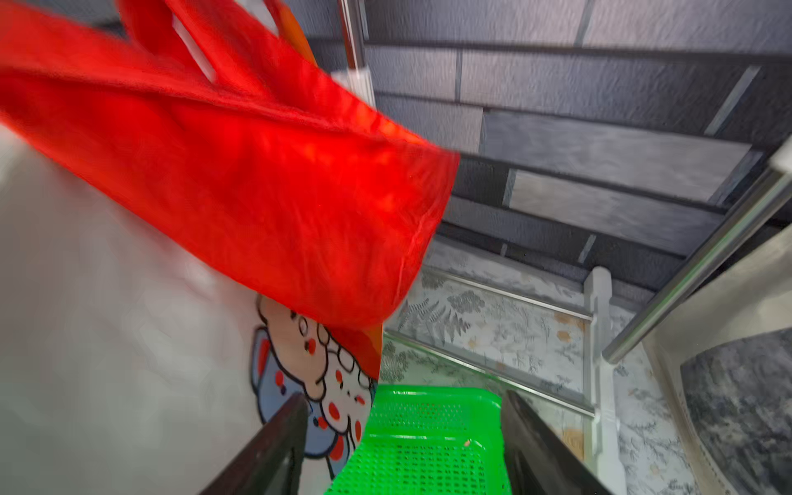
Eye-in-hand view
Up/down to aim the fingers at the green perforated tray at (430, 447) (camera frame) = down
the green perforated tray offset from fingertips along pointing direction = 7.3 in
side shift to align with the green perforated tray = 1.7 in to the right
